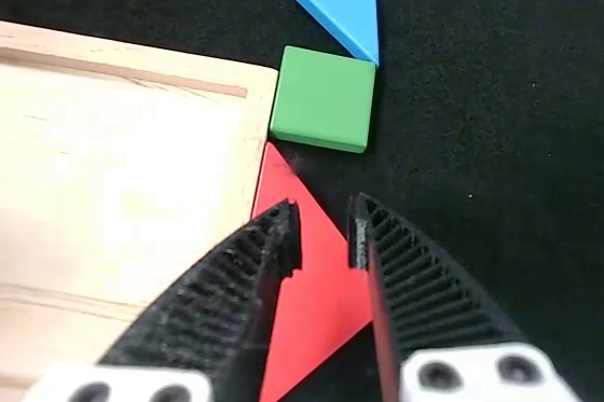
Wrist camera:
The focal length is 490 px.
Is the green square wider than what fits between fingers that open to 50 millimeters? No.
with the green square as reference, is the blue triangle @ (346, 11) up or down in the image Up.
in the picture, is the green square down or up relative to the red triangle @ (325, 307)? Up.
